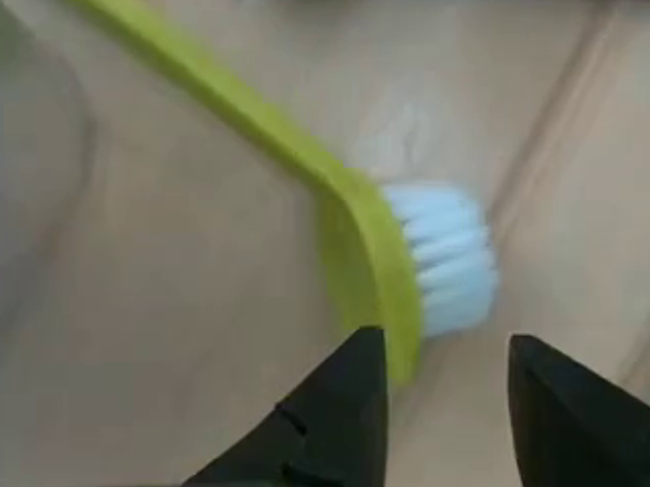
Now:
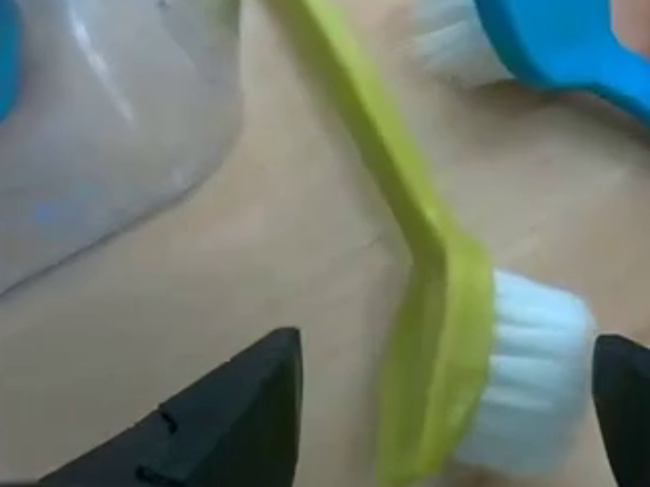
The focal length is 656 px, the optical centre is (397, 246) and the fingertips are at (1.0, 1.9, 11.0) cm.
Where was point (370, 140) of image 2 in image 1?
[223, 109]
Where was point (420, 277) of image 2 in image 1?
[326, 211]
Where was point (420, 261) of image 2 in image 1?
[318, 196]
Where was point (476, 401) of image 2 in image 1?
[420, 309]
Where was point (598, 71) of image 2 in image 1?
out of view
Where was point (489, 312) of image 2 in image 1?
[403, 240]
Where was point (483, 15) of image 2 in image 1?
out of view
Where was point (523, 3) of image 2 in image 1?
out of view
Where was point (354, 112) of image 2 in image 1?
[190, 83]
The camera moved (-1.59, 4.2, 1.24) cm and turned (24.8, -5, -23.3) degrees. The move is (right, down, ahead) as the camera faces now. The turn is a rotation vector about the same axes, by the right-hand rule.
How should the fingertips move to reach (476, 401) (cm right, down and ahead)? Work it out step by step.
In image 1: (420, 309)
Lens distortion: small
Corrected for the turn = (420, 309) rotated by (-24.8, 5, 23.3) degrees = (390, 639)
Parallax in y = 639 - 401 = 238 px
Pixels from centre = 639 - 246 = 393 px
Depth = (focal length · move down - pixels from centre · move ahead) / parallax = (656 · 4.2 - 393 · 1.24) / 238 = (2755.2 - 487.32) / 238 = 2267.88 / 238 = 9.5 cm
Right of the camera = (x - centre x) · depth / focal length = (476 - 397) · 9.5 / 656 = 1.1 cm
Down from the camera = (y - centre y) · depth / focal length = (401 - 246) · 9.5 / 656 = 2.2 cm
From the fingertips = (right, down, depth) - fingertips = (1.1, 2.2, 9.5) - (1.0, 1.9, 11.0) = (0.1, 0.3, -1.5) cm
Between the fingers? yes
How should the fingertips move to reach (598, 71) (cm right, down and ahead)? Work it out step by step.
In image 1: out of view, so can't triangulate
Estimated depth ≈ 14.5 cm
Right of the camera = (x - centre x) · depth / focal length = (598 - 397) · 14.5 / 656 = 4.4 cm
Down from the camera = (y - centre y) · depth / focal length = (71 - 246) · 14.5 / 656 = -3.9 cm
From the fingertips = (right, down, depth) - fingertips = (4.4, -3.9, 14.5) - (1.0, 1.9, 11.0) = (3.4, -5.8, 3.5) cm
Between the fingers? no
